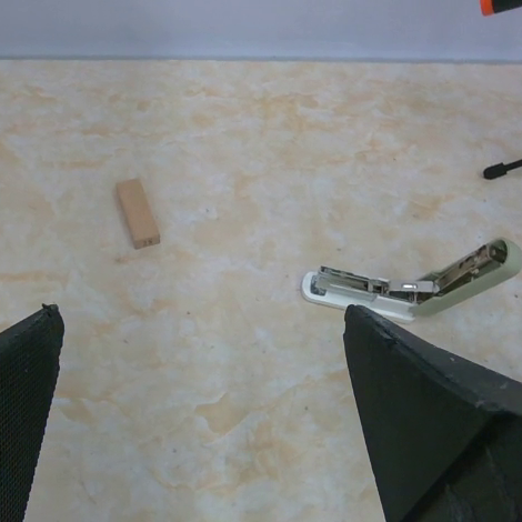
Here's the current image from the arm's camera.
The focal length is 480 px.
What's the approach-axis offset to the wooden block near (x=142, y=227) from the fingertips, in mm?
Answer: 237 millimetres from the fingertips.
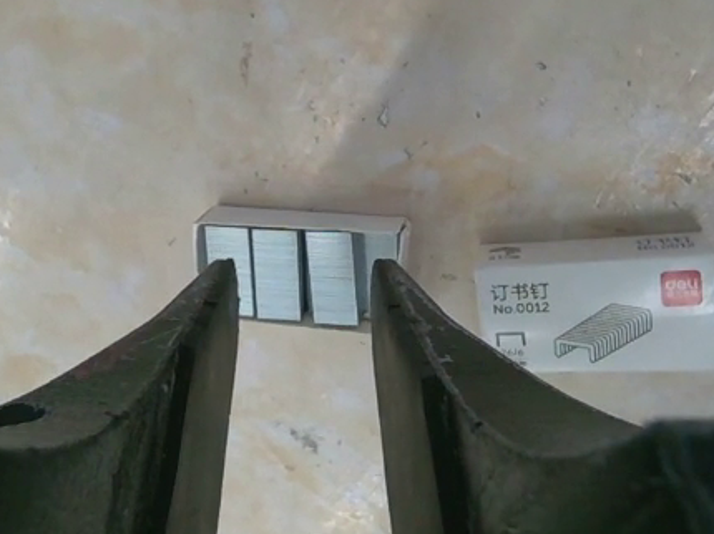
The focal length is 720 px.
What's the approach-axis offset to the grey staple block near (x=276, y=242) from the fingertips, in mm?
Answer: 28 millimetres from the fingertips.
